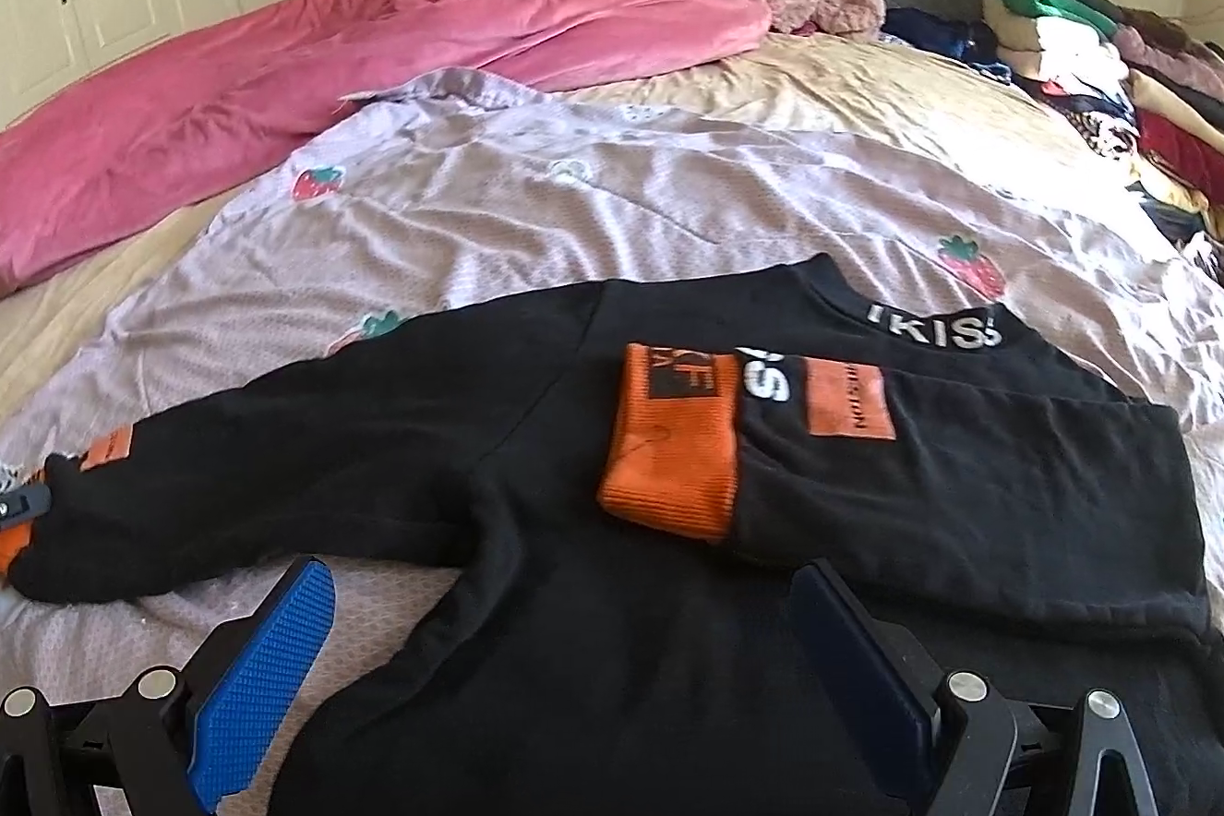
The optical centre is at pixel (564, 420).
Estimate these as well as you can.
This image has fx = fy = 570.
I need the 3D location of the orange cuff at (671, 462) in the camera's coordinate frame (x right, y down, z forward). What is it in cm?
(4.2, 2.1, 21.5)

